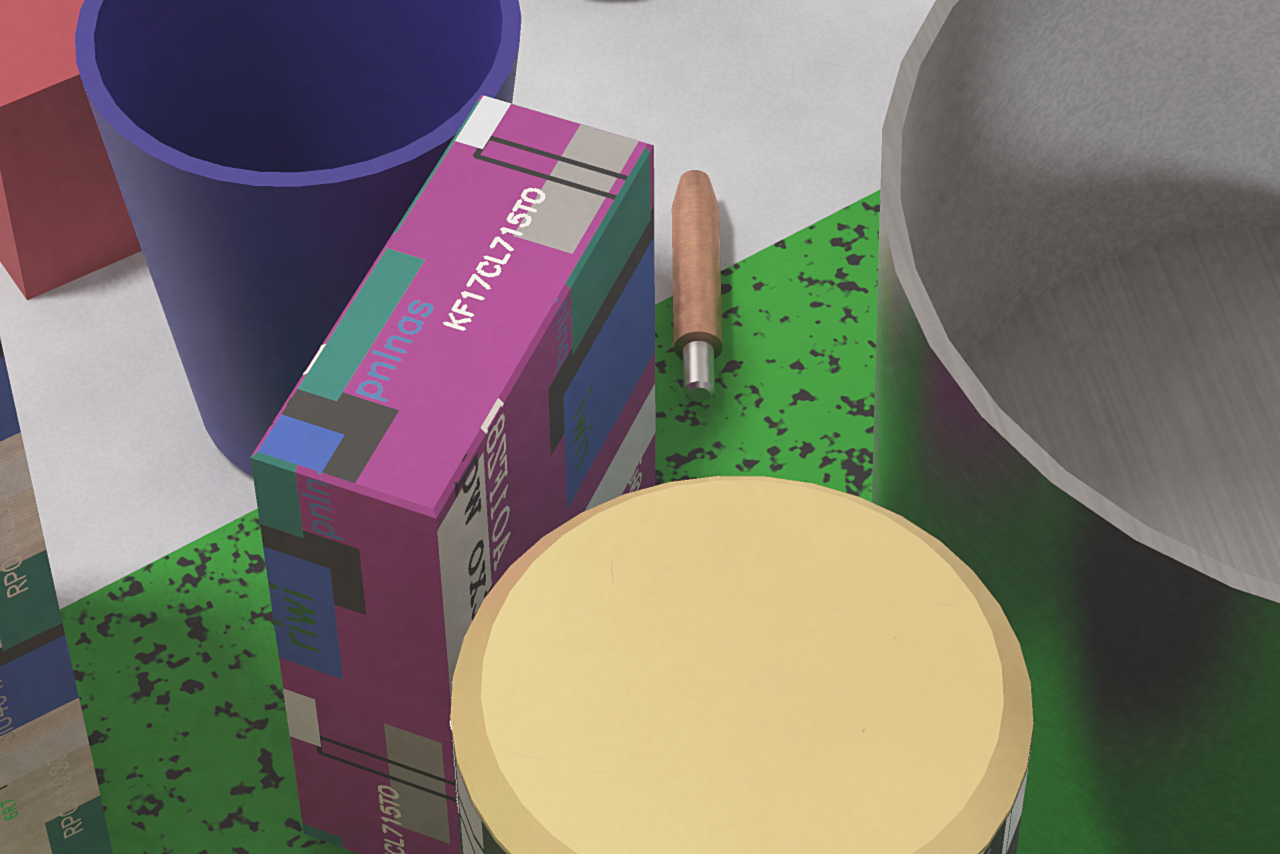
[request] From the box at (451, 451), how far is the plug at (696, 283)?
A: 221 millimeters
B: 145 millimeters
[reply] B: 145 millimeters
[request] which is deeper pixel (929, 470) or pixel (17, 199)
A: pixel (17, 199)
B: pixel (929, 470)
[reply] A: pixel (17, 199)
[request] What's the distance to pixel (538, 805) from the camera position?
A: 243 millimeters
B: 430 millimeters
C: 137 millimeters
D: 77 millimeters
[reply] B: 430 millimeters
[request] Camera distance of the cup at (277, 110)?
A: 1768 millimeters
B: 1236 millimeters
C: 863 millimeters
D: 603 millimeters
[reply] D: 603 millimeters
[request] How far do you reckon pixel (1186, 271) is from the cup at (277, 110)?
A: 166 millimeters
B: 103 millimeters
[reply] A: 166 millimeters
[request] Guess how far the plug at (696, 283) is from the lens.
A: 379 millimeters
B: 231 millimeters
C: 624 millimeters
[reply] C: 624 millimeters
